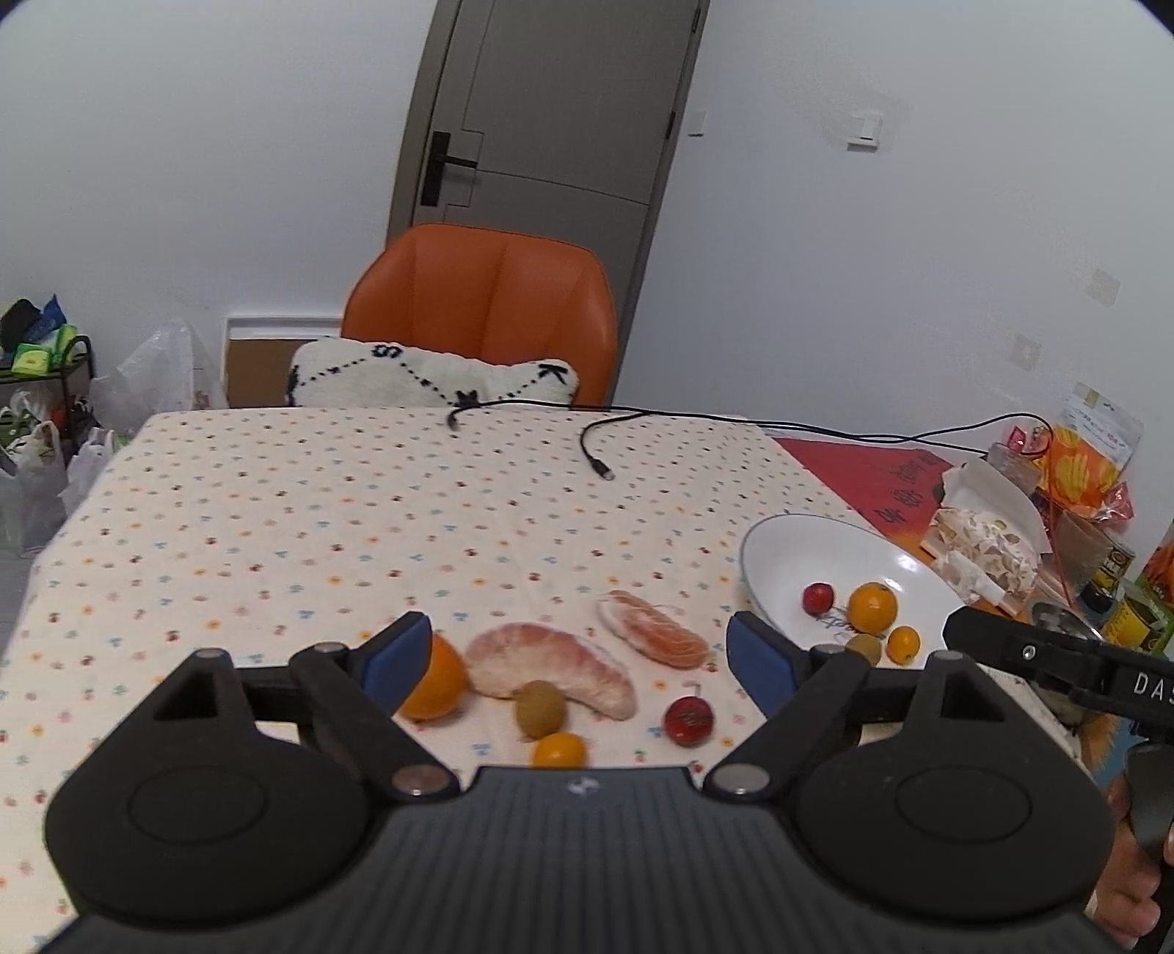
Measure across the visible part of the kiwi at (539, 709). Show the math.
Actual size ≈ 2.4 cm
Endpoints: (514, 709), (566, 709)
Apparent size = 566 - 514 = 52 px
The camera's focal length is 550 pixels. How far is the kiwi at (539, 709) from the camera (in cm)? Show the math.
Depth = focal length * actual size / apparent size = 550 * 2.4 / 52 = 25.4 cm
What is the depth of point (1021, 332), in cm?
69.0
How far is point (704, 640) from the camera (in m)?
0.323
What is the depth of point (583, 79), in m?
1.361
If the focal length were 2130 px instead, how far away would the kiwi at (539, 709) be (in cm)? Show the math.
Depth = focal length * actual size / apparent size = 2130 * 2.4 / 52 = 98.3 cm
